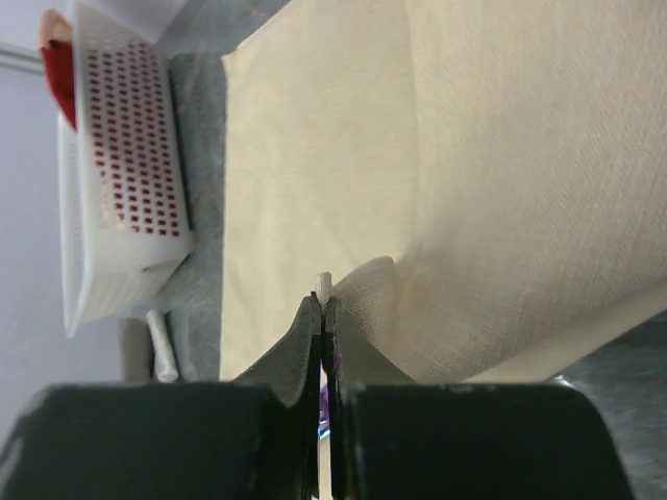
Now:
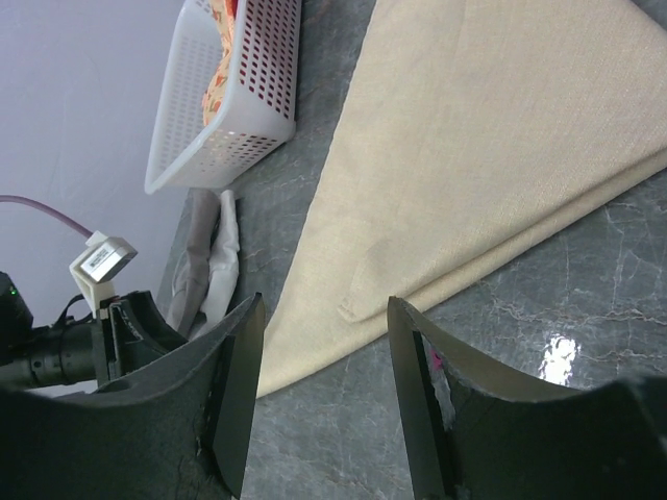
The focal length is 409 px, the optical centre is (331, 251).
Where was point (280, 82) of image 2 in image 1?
[159, 199]
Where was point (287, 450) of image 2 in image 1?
out of view
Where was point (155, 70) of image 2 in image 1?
[59, 178]
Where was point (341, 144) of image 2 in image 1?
[231, 269]
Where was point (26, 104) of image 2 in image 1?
out of view
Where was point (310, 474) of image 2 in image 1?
out of view
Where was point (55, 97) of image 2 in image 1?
out of view
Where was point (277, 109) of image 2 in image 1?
[162, 232]
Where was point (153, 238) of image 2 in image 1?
[112, 346]
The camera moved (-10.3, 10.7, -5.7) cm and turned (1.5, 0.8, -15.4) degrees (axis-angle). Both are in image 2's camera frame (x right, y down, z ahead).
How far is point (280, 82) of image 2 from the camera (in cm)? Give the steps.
Same point in image 1: (159, 199)
Lens distortion: small
Without the rotation = (159, 199) rotated by (-1.5, -0.8, 15.4) degrees = (172, 165)
Disparity in x = 172 − 280 = -108 px
Pixels from centre = 172 − 331 = -159 px
Depth = (focal length × move right − pixels from centre × move ahead) / disparity = (409 × (-10.3) − (-159) × (-5.7)) / (-108) = (-4212.7 − 906.3) / (-108) = -5119 / (-108) = 47.4 cm
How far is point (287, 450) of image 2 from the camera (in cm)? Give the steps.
Same point in image 1: out of view, so can't triangulate
Depth by eye ≈ 36.7 cm
